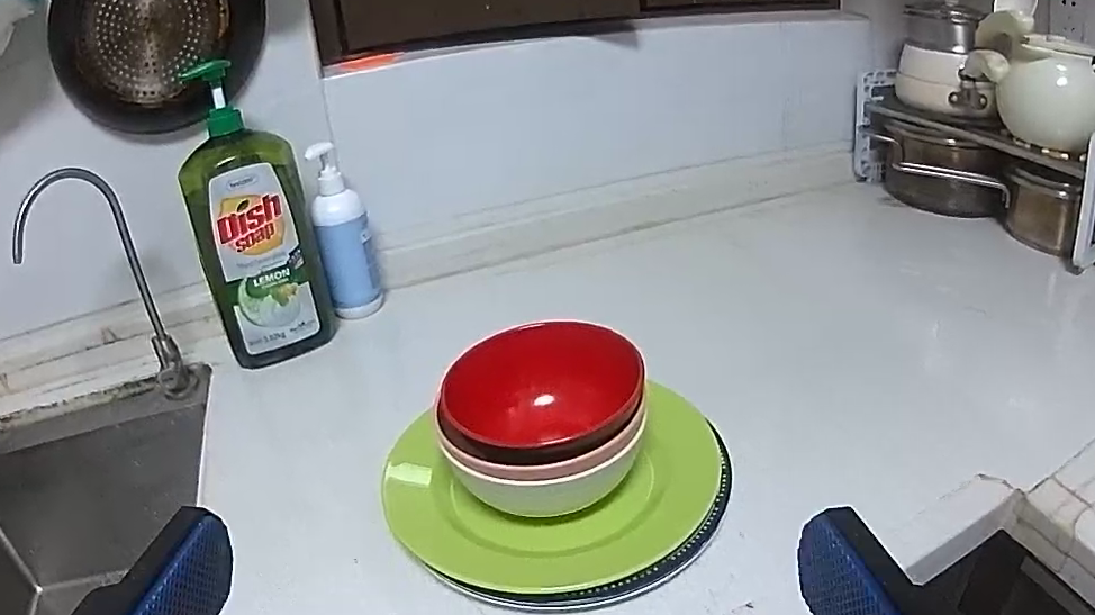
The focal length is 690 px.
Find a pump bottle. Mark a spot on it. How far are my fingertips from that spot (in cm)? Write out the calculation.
Where the fingertips would meet: pixel (512, 494), depth ~ 13.1 cm
Pump bottle: pixel (344, 238), depth ~ 60.2 cm
Ahead = object depth - fingertip depth = 60.2 - 13.1 = 47.1 cm
Right of the fingertips ~ -15.1 cm
Down from the fingertips ~ -10.2 cm
Distance = sqrt(ahead**2 + right**2 + down**2) = sqrt(47.1**2 + (-15.1)**2 + (-10.2)**2) = 50.5 cm
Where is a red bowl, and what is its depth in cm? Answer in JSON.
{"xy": [541, 398], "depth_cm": 40.9}
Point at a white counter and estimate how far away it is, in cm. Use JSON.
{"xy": [861, 362], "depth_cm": 47.4}
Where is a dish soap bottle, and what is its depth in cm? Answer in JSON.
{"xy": [260, 250], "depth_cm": 53.6}
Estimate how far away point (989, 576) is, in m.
0.354
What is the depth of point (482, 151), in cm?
67.9
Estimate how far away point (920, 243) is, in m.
0.648
